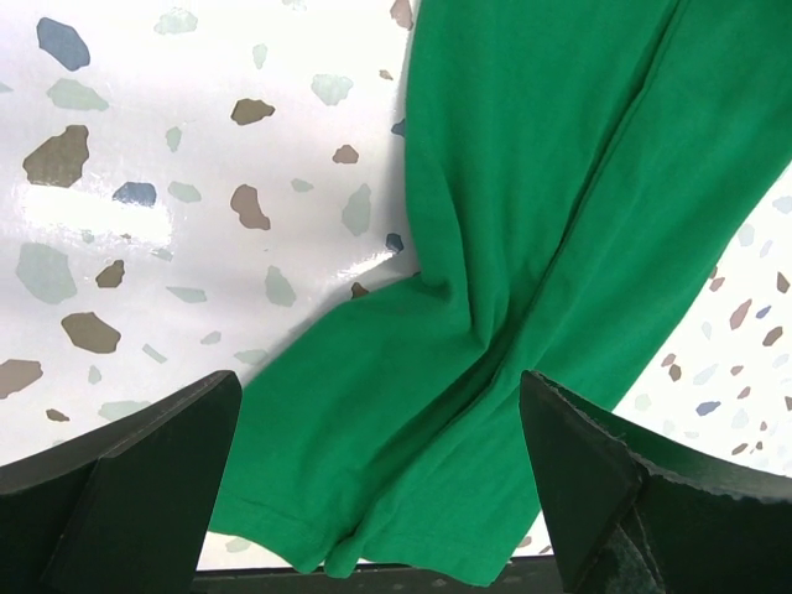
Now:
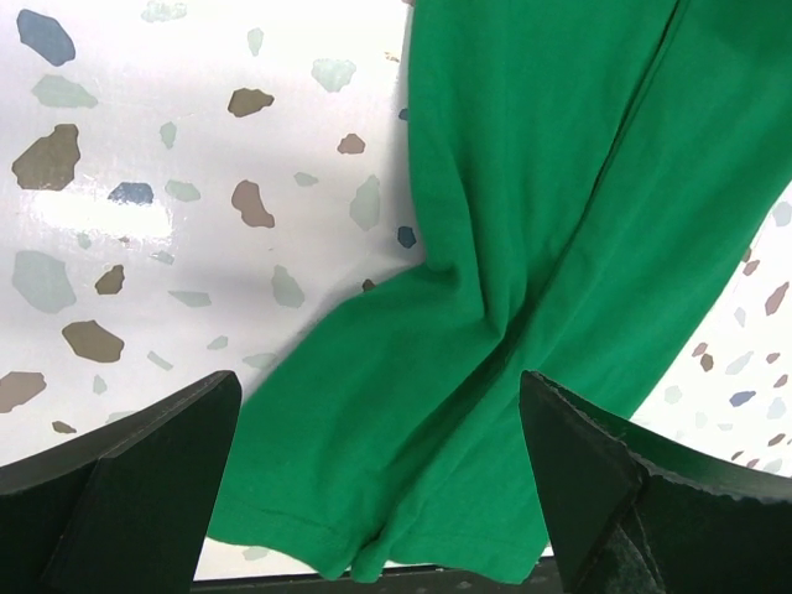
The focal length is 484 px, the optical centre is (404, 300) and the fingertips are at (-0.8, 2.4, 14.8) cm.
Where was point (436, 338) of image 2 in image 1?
[425, 346]
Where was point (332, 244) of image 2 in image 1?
[324, 247]
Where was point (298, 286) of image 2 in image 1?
[290, 286]
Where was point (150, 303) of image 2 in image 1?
[148, 298]
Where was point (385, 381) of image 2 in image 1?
[370, 381]
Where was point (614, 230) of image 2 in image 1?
[592, 256]
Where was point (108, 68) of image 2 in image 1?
[120, 75]
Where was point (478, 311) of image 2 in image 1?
[465, 324]
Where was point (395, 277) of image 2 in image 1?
[388, 287]
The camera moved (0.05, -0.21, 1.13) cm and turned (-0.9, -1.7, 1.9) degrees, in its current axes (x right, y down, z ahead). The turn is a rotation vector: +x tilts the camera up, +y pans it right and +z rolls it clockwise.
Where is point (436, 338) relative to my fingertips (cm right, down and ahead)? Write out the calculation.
Match in image 1: (425, 346)
Lens distortion: small
Corrected for the turn = (425, 346) rotated by (0.9, 1.7, -1.9) degrees = (441, 337)
Parallax in x = 441 - 436 = 5 px, too small to triangulate
Depth: about 21.0 cm
Right of the camera = (x - centre x) * depth / focal length = (436 - 404) * 21.0 / 484 = 1.4 cm
Down from the camera = (y - centre y) * depth / focal length = (338 - 300) * 21.0 / 484 = 1.6 cm
Offset = (right, down, depth) - fingertips = (1.4, 1.6, 21.0) - (-0.8, 2.4, 14.8) = (2.2, -0.8, 6.2) cm
Would the fingertips close on that exact spot? no
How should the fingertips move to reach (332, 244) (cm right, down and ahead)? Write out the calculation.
Match in image 1: (324, 247)
Lens distortion: small
Corrected for the turn = (324, 247) rotated by (0.9, 1.7, -1.9) degrees = (337, 242)
Parallax in x = 337 - 332 = 5 px, too small to triangulate
Depth: about 19.2 cm
Right of the camera = (x - centre x) * depth / focal length = (332 - 404) * 19.2 / 484 = -2.9 cm
Down from the camera = (y - centre y) * depth / focal length = (244 - 300) * 19.2 / 484 = -2.2 cm
Offset = (right, down, depth) - fingertips = (-2.9, -2.2, 19.2) - (-0.8, 2.4, 14.8) = (-2.1, -4.6, 4.4) cm
Would the fingertips close on that exact spot? no
